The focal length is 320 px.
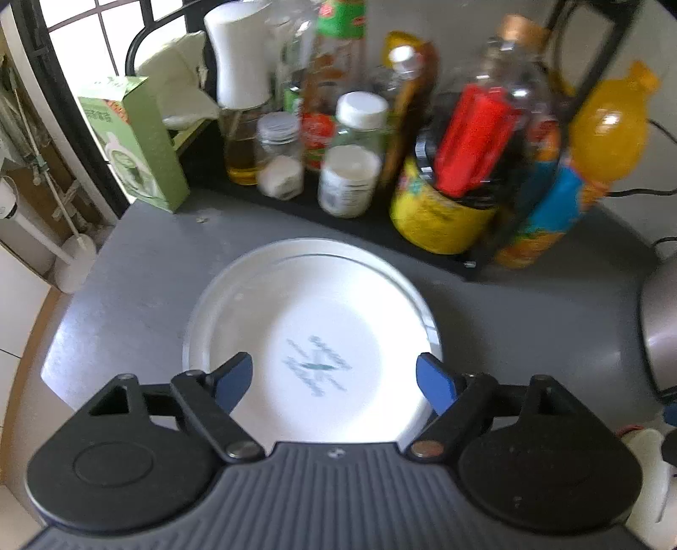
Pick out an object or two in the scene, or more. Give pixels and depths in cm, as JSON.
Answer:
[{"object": "grey tabletop", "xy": [139, 270], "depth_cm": 29.6}]

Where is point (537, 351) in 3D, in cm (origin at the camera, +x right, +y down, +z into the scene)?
(23.2, 7.9, 29.8)

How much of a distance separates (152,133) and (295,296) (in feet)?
0.695

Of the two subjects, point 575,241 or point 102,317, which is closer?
point 102,317

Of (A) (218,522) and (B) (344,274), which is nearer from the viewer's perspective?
(A) (218,522)

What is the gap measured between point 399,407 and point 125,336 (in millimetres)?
274

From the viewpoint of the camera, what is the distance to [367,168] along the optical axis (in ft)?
0.934

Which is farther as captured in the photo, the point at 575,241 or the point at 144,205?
the point at 575,241

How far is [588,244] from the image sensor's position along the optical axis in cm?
37.3

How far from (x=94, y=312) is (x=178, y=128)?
0.742 ft

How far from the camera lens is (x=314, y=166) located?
32.8cm

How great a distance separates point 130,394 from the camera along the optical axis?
73 mm

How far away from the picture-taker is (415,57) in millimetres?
188

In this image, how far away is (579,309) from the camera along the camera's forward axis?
326mm

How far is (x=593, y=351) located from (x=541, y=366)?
108 millimetres

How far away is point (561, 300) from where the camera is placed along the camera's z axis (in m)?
0.328

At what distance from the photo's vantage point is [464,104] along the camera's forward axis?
0.186m

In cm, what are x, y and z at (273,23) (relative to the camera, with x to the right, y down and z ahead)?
(-5.6, -23.8, 21.0)
